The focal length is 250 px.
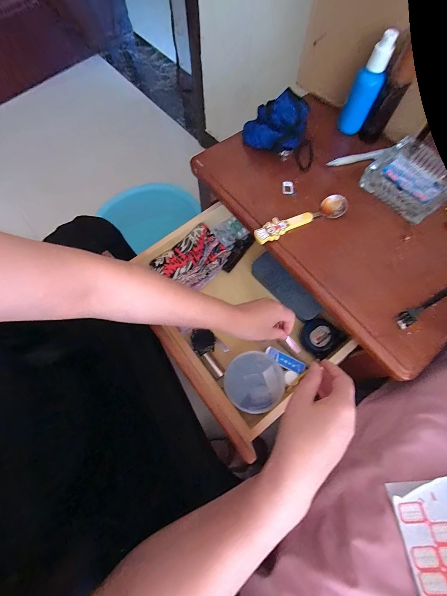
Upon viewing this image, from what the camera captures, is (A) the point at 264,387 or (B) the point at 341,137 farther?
(B) the point at 341,137

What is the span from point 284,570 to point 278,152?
60.3cm

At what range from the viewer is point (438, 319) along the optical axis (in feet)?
1.140

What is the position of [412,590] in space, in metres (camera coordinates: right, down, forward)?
(0.200, 0.309, 0.269)

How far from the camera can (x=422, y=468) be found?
31.1 cm

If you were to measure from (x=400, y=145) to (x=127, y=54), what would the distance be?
1.725 meters

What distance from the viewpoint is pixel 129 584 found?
0.737 feet

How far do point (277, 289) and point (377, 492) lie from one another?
0.327m

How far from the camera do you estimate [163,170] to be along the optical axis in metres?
1.310

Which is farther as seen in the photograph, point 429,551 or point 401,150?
point 401,150

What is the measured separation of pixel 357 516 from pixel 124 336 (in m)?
0.387

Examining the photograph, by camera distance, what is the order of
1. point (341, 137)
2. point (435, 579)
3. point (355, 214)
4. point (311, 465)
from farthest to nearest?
point (341, 137) → point (355, 214) → point (435, 579) → point (311, 465)

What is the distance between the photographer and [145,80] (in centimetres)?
131.0

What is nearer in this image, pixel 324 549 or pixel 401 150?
pixel 324 549

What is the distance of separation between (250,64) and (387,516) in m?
1.196

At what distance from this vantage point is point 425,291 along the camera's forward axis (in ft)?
1.190

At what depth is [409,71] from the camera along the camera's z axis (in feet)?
1.202

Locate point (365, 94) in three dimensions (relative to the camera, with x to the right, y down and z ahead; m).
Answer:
(0.232, -0.333, 0.416)

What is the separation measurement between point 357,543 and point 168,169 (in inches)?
57.31

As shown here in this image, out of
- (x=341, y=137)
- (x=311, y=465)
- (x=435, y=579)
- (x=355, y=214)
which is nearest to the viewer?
(x=311, y=465)

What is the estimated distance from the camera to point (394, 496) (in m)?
0.296

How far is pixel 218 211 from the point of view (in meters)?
0.520

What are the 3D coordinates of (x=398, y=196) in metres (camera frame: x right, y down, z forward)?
(0.269, -0.155, 0.391)
